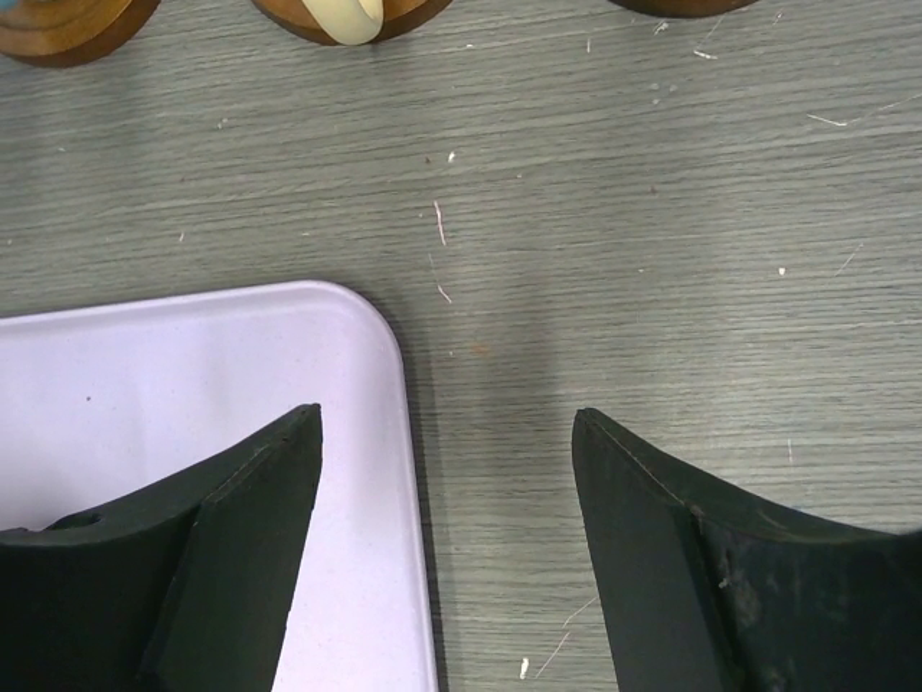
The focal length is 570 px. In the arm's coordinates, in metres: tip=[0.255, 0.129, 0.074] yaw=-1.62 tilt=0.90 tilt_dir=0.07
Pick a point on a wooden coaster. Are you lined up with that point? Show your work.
Wooden coaster: at (55, 32)
Spot straight below the gripper: (474, 403)
Gap right in the image: about -0.163 m
Gap up in the image: about 0.145 m
Image right, in the arm's axes = (cos(yaw), sin(yaw)) = (cos(-1.62), sin(-1.62)) = (-0.049, -0.999)
Image up, in the arm's axes = (-sin(yaw), cos(yaw)) = (0.999, -0.049)
Move = gap right * image right + gap up * image up = -0.163 * (-0.049, -0.999) + 0.145 * (0.999, -0.049) = (0.153, 0.156) m
New position = tip + move = (0.255, 0.129) + (0.153, 0.156) = (0.408, 0.285) m
Distance to move = sqrt(0.153^2 + 0.156^2) = 0.219 m
Lined up (within 0.02 m)? 0.219 >= 0.02, so no
